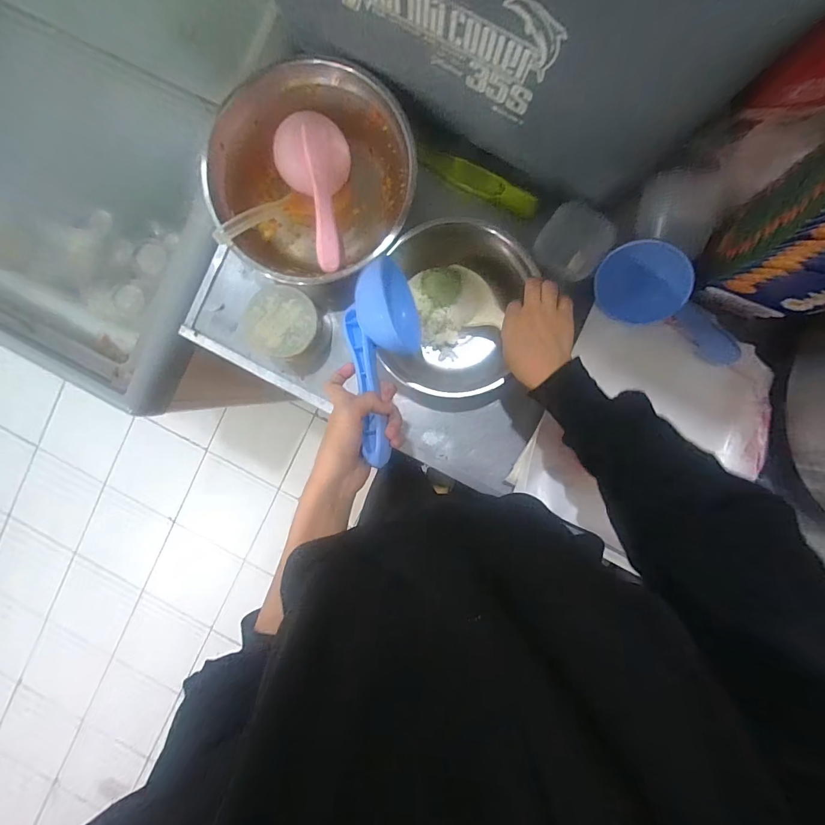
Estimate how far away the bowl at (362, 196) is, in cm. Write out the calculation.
Edges: (307, 57), (307, 287)
Real size ≈ 29.3 cm
Size in the image = 287 - 57 = 230 px
Focal length ≈ 390 px
Depth = focal length · real size / size in the image = 390 · 29.3 / 230 = 49.7 cm
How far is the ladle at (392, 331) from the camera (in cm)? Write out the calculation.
Edges: (361, 271), (388, 460)
Real size ≈ 18.7 cm
Size in the image = √((388 - 361)² + (460 - 271)²) = 191 px
Depth = focal length · real size / size in the image = 390 · 18.7 / 191 = 38.2 cm
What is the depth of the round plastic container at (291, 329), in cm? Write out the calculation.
Edges: (246, 307), (330, 349)
Real size ≈ 12.4 cm
Size in the image = √((330 - 246)² + (349 - 307)²) = 94 px
Depth = focal length · real size / size in the image = 390 · 12.4 / 94 = 51.4 cm
